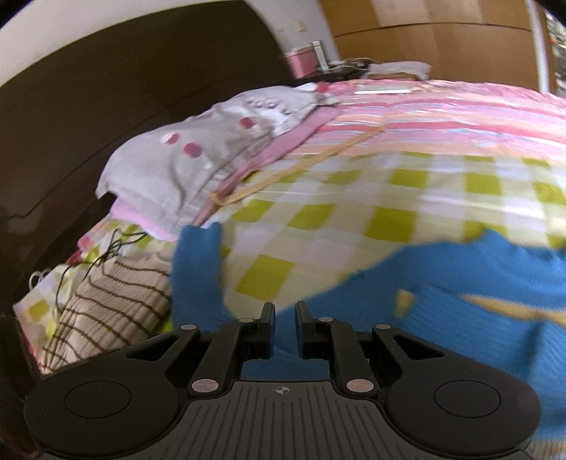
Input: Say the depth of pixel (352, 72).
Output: 111.5 cm
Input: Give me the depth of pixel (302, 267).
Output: 28.1 cm
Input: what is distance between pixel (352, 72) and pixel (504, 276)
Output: 132.2 cm
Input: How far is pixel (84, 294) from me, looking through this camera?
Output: 31.2 cm
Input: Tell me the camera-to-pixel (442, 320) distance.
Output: 17.4 cm
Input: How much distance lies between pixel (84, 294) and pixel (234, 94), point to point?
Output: 93.1 cm
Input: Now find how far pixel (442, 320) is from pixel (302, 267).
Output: 15.3 cm
